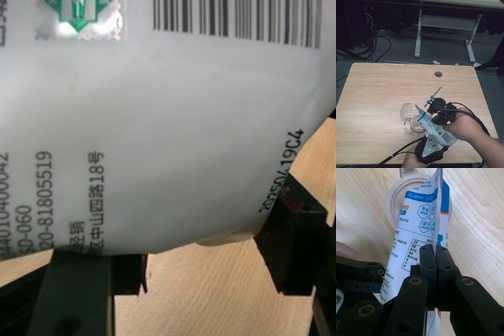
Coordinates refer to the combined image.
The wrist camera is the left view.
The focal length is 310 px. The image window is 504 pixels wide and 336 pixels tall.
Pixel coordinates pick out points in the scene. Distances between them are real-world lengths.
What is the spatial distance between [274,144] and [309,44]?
2.1cm

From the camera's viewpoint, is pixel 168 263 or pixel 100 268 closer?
pixel 100 268

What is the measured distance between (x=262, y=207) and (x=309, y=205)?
0.012 m

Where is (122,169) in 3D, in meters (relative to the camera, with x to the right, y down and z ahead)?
(-0.009, 0.000, 0.061)

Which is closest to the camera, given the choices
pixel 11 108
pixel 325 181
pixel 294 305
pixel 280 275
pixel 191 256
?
pixel 11 108

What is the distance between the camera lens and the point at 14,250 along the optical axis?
0.207 feet

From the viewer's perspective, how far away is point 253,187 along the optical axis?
0.225 ft

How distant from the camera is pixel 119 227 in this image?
0.216 feet

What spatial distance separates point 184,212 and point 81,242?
23 mm

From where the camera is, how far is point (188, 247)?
0.205m

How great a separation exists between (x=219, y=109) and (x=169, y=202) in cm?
2.2

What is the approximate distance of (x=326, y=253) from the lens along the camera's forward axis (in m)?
0.070

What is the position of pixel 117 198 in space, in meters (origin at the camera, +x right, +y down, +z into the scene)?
(-0.010, 0.006, 0.063)

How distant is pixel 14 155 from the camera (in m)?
0.056

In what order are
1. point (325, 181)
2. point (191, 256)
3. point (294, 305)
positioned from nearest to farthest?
point (294, 305) → point (191, 256) → point (325, 181)

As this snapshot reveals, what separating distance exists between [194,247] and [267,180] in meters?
0.145

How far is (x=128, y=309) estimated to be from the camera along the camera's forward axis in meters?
0.171

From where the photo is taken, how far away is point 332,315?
0.223 feet

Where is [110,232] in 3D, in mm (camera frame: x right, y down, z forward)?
(-12, 14, 66)

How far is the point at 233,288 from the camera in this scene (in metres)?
0.182

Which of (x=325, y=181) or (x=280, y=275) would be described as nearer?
(x=280, y=275)

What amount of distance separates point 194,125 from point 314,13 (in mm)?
33
